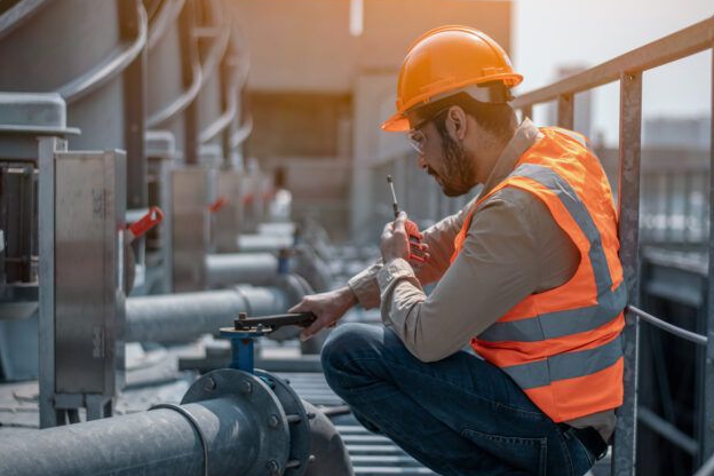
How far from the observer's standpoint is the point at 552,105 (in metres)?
4.32

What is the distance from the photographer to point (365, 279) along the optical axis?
9.37 feet

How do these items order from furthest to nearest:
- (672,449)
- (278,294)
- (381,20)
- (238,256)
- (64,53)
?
(381,20) > (672,449) > (238,256) > (278,294) > (64,53)

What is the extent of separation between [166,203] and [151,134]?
0.60m

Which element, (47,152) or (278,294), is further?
(278,294)

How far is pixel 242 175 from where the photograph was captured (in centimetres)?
1046

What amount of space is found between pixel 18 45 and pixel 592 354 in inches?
138

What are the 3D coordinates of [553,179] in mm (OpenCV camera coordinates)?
(468, -141, 2260)

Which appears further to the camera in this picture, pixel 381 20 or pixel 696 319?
pixel 381 20

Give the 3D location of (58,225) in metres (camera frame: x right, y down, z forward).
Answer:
(-1.00, -0.04, 3.22)

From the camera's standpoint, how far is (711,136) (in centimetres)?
195

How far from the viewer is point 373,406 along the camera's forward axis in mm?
2598

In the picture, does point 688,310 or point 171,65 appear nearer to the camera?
point 171,65

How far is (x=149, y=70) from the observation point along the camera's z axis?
25.8 ft

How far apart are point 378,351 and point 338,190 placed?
22185 mm

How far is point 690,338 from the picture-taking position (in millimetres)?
2212

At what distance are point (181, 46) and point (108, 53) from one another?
10.8ft

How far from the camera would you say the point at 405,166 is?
342 inches

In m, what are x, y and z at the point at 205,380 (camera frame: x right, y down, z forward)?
(-0.41, 0.38, 2.57)

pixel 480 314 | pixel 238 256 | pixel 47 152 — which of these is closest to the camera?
pixel 480 314

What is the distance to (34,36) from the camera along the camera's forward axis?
4807 mm

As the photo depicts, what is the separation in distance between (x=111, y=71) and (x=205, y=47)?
5.78 m

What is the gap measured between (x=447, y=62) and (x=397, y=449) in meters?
1.74
